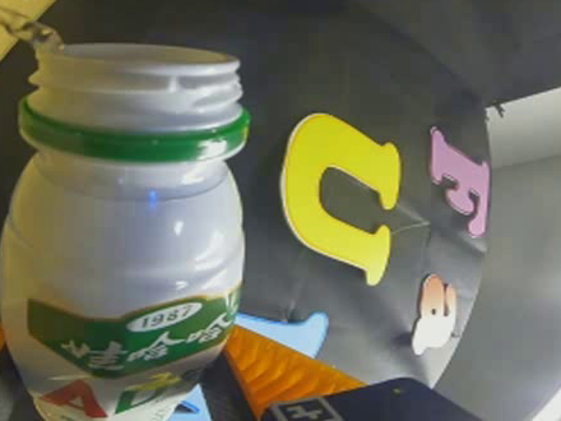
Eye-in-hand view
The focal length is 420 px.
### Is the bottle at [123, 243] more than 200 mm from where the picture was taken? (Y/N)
N

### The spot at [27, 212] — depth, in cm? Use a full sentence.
The spot at [27, 212] is at a depth of 7.2 cm.

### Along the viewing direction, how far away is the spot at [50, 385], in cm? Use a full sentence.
The spot at [50, 385] is at a depth of 9.4 cm.

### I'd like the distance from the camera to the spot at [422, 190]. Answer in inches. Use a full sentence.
The distance between the lens and the spot at [422, 190] is 29.3 in.

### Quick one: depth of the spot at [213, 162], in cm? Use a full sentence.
From the viewpoint of this photo, the spot at [213, 162] is 8.1 cm away.

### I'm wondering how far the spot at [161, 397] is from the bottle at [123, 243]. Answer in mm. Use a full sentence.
Measured in 3D, the distance from the bottle at [123, 243] to the spot at [161, 397] is 69 mm.

